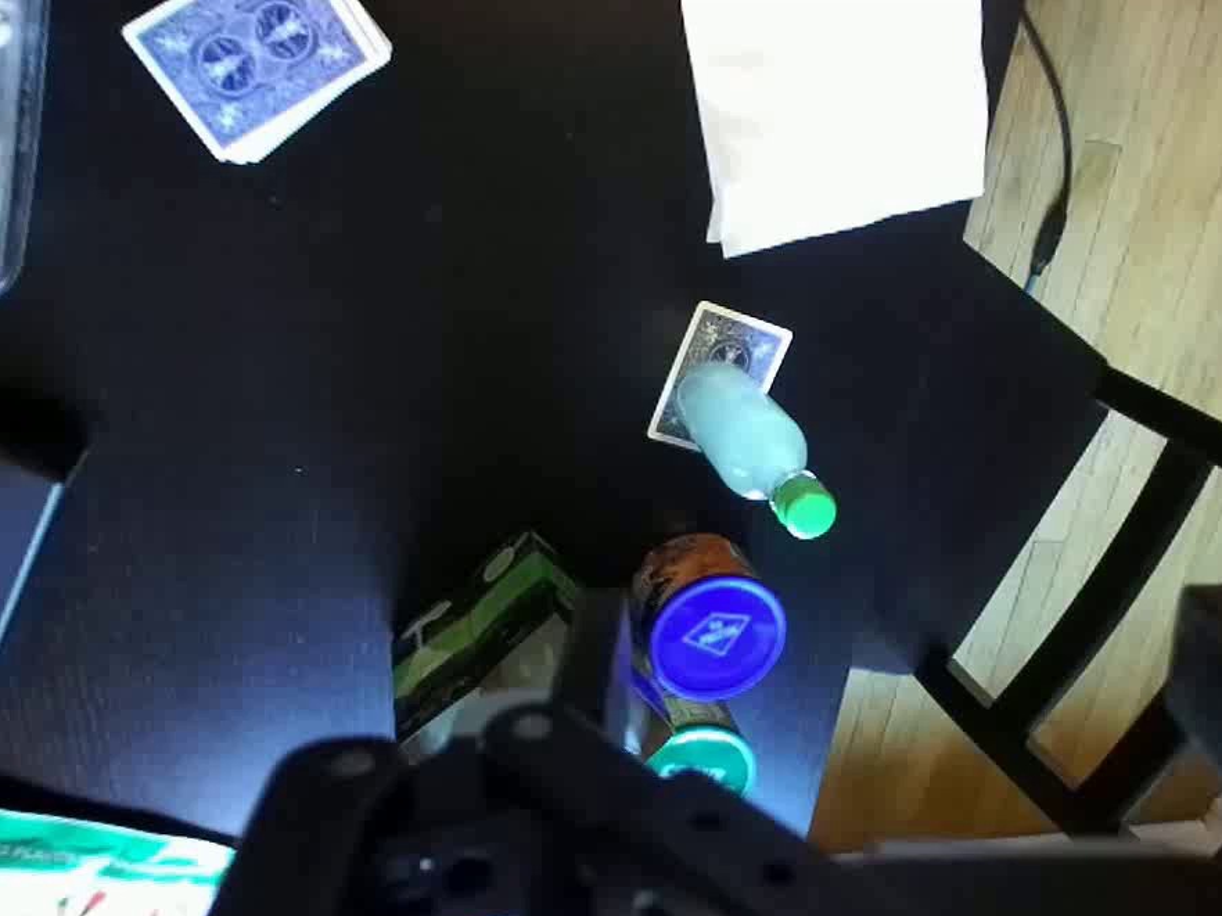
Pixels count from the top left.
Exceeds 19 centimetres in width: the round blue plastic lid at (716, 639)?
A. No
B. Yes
A. No
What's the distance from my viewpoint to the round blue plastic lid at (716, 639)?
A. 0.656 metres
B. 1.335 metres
A. 0.656 metres
